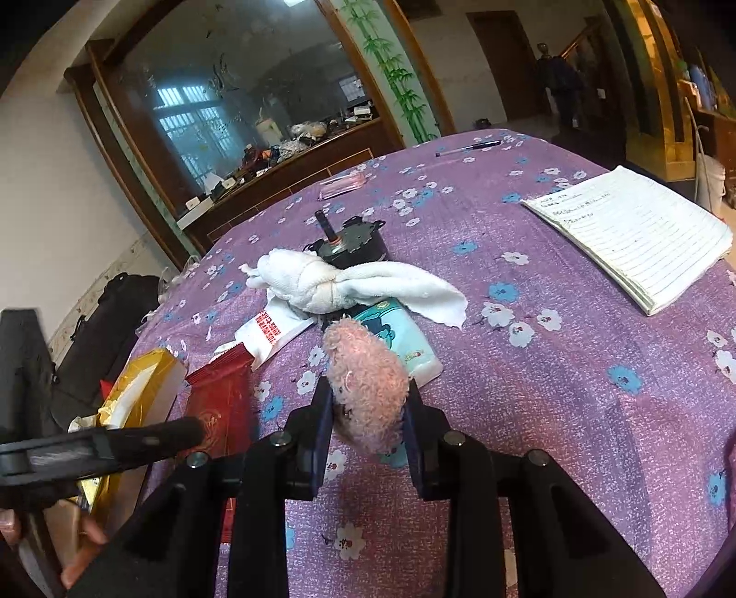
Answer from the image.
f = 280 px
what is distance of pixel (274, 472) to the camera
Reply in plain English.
Pixel (274, 472) sits about 62 mm away.

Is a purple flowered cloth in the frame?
Yes

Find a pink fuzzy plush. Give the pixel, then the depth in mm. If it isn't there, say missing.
(368, 391), 98 mm

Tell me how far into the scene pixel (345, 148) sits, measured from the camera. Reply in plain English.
About 1072 mm.

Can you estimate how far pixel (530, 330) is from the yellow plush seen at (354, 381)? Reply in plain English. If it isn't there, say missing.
missing

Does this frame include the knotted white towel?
Yes

